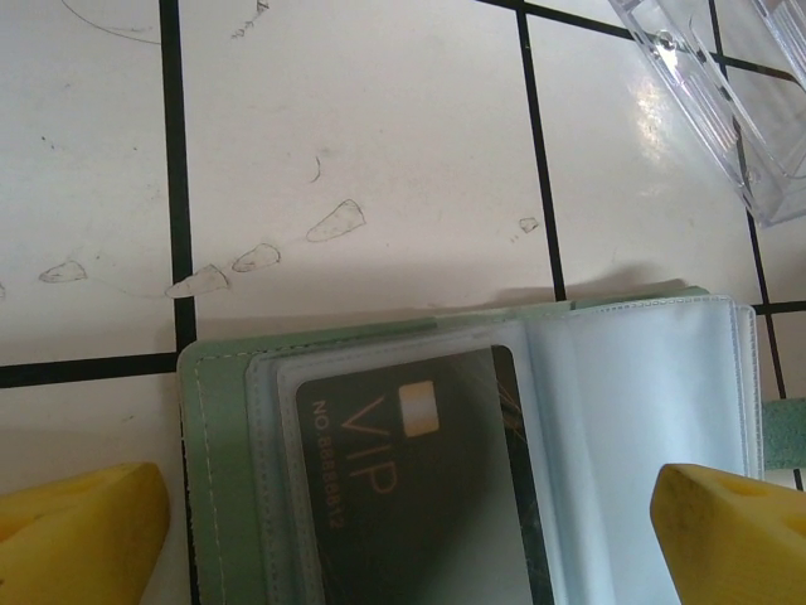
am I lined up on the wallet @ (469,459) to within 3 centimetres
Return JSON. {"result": true}
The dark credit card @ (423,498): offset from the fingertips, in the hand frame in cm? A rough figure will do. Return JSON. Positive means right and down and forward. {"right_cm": 0, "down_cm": 1, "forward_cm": 1}
